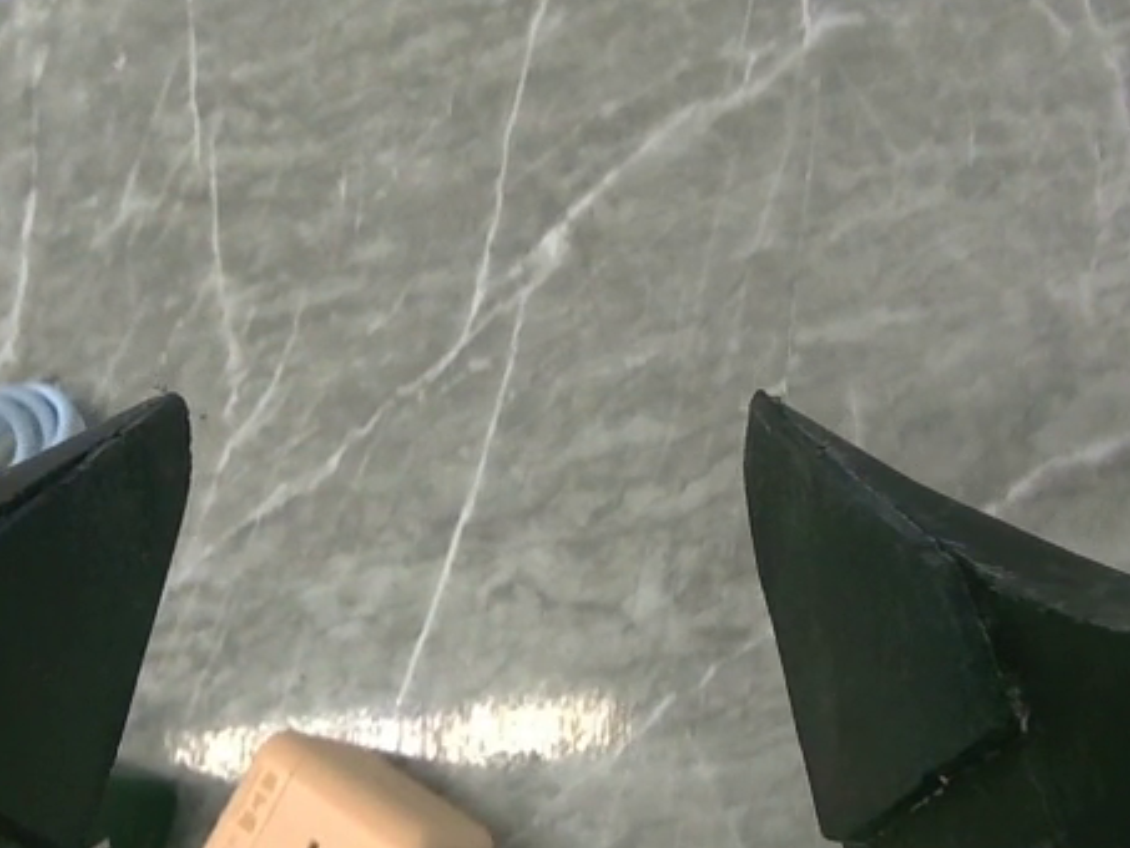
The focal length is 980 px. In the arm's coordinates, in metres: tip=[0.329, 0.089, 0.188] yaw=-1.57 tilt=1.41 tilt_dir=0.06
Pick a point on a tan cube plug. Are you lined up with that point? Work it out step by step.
Tan cube plug: pixel (323, 824)
Where the gripper would land if lowered vertically: (692, 647)
Offset right in the image ≈ -0.088 m
Offset up in the image ≈ -0.050 m
Image right, in the arm's axes = (cos(yaw), sin(yaw)) = (cos(-1.57), sin(-1.57)) = (0.001, -1.000)
Image up, in the arm's axes = (-sin(yaw), cos(yaw)) = (1.000, 0.001)
Move = offset right × image right + offset up × image up = -0.088 × (0.001, -1.000) + (-0.050) × (1.000, 0.001) = (-0.050, 0.088) m
New position = tip + move = (0.329, 0.089) + (-0.050, 0.088) = (0.279, 0.177) m
Distance to move = √((-0.050)² + 0.088²) = 0.101 m
Lined up (within 0.02 m)? 0.101 ≥ 0.02, so no
